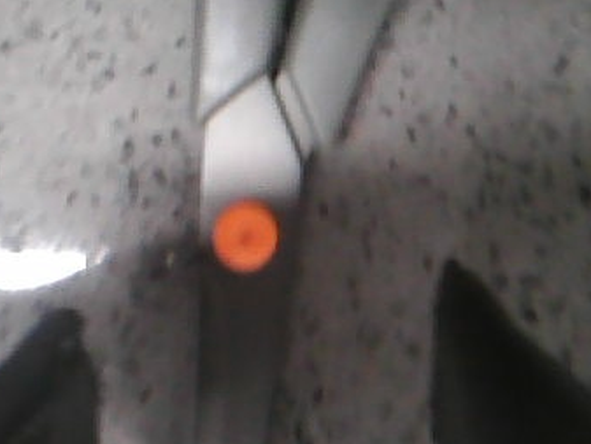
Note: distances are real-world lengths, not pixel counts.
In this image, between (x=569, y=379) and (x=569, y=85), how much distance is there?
62mm

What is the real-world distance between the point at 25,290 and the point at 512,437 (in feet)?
0.275

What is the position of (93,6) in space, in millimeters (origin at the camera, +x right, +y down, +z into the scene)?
(-33, -35, 136)

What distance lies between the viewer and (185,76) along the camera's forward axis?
13.8 cm

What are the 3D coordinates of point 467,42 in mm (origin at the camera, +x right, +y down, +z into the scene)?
(28, -29, 139)

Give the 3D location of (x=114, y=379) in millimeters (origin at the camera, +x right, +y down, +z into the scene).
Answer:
(-30, 26, 144)

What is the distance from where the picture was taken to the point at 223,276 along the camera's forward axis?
0.138 m

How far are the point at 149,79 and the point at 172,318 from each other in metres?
0.039

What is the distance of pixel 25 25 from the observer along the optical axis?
13.5 cm

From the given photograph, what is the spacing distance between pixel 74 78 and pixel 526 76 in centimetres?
7.3

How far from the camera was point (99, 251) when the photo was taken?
14.1 centimetres

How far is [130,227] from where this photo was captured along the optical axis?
5.54 inches

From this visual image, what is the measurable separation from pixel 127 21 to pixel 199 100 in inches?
0.71

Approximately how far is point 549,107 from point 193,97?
2.25 inches

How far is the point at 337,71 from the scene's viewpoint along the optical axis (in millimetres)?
133

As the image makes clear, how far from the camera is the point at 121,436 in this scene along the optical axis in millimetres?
146

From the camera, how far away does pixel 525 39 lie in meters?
0.139

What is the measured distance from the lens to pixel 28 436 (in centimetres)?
8.8
